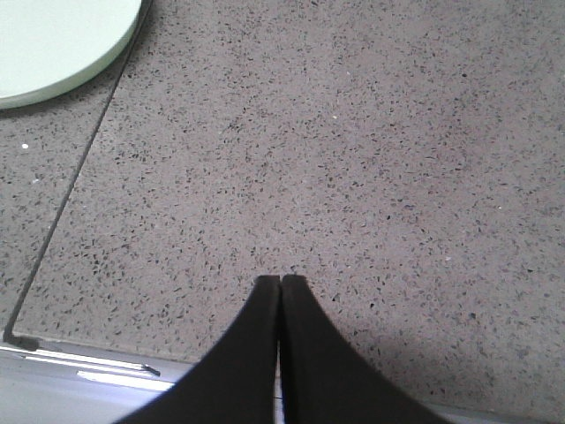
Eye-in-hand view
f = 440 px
- If the plate at (62, 45) were nudged away from the picture's centre line, which way would it travel, right or left?
= left
- Does the steel strip at (80, 362) lie within pixel columns 0 to width / 2?
= yes
- With x increasing rightward, is the step dx from the plate at (62, 45) to the image centre positive?
= yes
